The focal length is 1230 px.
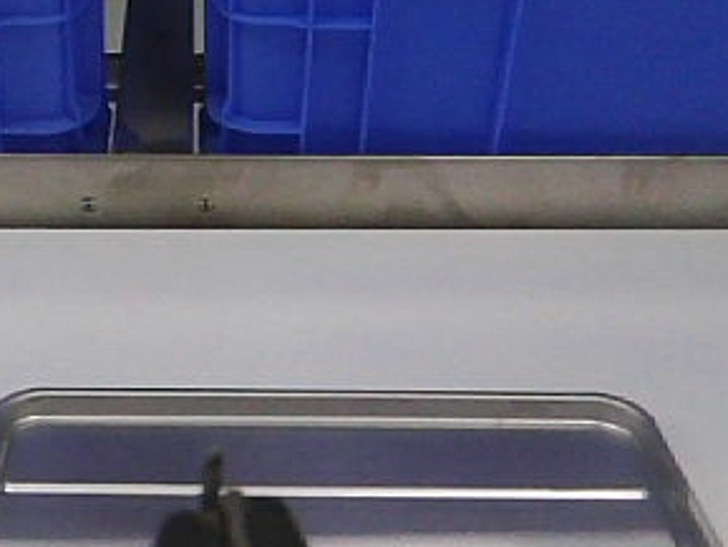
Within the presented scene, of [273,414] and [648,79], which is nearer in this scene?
[273,414]

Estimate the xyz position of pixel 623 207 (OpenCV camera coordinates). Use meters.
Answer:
(0.119, -0.031, 0.593)

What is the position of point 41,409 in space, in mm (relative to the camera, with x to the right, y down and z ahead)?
(-115, 49, 433)

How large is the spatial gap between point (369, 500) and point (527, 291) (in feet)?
0.534

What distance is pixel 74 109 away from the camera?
55.5cm

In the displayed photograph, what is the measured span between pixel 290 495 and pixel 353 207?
20.5 cm

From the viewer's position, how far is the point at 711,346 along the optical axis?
20.17 inches

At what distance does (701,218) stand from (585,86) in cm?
8.9

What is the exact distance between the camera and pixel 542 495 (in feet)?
1.375

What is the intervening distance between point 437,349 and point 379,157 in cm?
11.4

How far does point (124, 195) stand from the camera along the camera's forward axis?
56.9 centimetres

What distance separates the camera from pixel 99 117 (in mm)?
575

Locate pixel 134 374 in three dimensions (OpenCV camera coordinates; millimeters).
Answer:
(-88, 39, 466)

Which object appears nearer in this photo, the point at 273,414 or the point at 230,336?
the point at 273,414

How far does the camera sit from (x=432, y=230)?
588 mm

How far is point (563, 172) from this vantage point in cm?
58.1

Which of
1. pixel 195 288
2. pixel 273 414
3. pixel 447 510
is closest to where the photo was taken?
pixel 447 510

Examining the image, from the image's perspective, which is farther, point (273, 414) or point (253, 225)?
point (253, 225)

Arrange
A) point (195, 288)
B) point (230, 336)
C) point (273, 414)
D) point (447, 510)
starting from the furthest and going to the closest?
1. point (195, 288)
2. point (230, 336)
3. point (273, 414)
4. point (447, 510)

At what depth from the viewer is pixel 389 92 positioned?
560mm

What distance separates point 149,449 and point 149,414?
0.017 metres

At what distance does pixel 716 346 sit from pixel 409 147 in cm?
16.1

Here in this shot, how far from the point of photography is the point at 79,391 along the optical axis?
44.0cm
